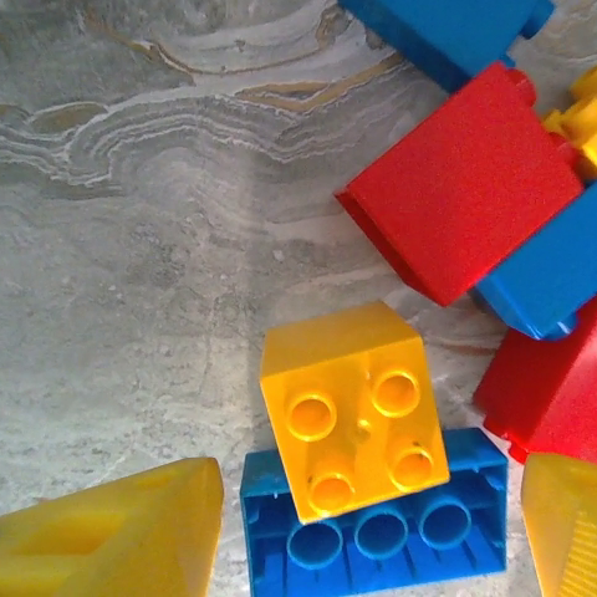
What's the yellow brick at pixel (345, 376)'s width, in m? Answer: 0.030 m.
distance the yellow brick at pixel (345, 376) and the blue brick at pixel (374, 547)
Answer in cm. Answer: 5.4 cm.
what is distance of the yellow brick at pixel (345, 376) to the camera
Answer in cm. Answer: 9.0 cm.
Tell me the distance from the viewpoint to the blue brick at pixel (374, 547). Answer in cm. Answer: 11.8 cm.
